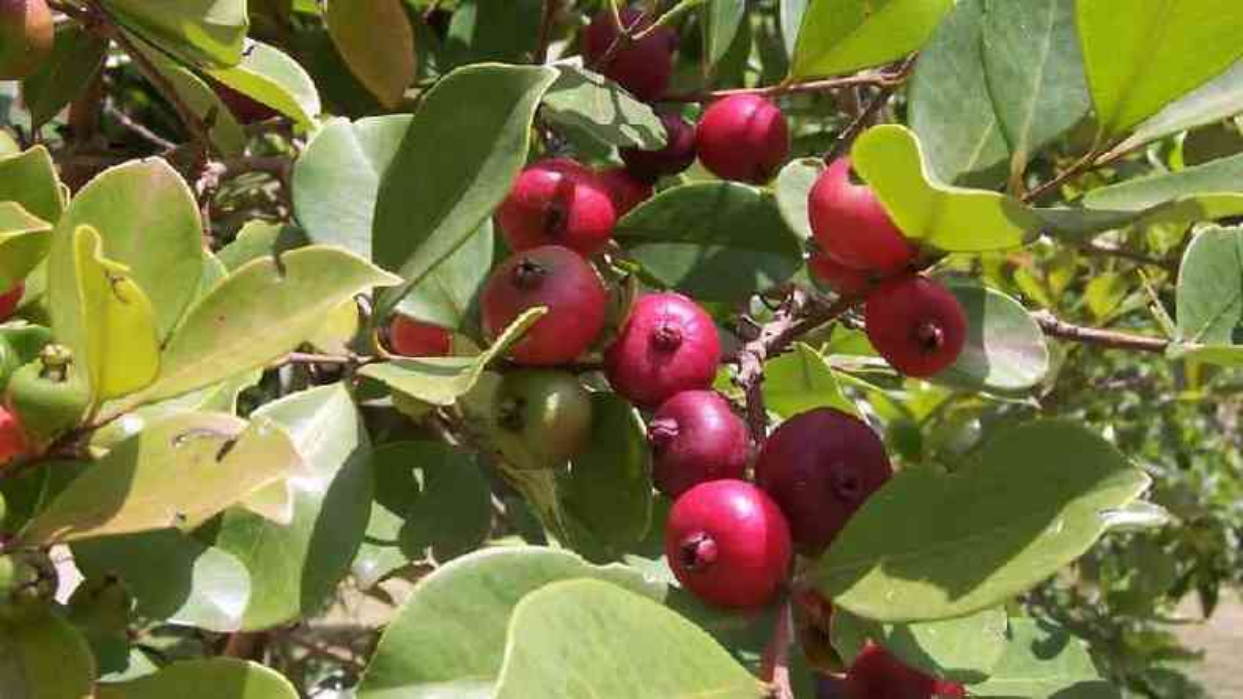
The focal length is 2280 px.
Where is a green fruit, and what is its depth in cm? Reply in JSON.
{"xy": [540, 417], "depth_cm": 46.5}
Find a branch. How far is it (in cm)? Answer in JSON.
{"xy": [1097, 336], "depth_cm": 51.6}
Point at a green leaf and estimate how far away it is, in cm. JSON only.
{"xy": [982, 525], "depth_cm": 41.4}
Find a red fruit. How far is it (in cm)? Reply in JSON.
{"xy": [822, 471], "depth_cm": 43.6}
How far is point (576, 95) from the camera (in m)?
0.541
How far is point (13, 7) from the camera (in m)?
0.516
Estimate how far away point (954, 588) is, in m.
0.405
